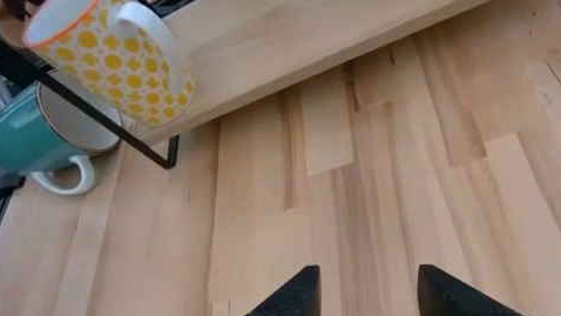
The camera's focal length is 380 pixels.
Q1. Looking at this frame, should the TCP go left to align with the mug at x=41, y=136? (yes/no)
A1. yes

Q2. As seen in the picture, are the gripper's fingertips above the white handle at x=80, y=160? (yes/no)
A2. no

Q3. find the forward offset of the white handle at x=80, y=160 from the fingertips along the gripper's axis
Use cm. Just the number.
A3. 31.5

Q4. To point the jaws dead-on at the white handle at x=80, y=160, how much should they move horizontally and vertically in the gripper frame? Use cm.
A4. 29.5 to the left and 3.6 down

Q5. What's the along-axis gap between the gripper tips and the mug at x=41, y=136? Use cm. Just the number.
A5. 30.0

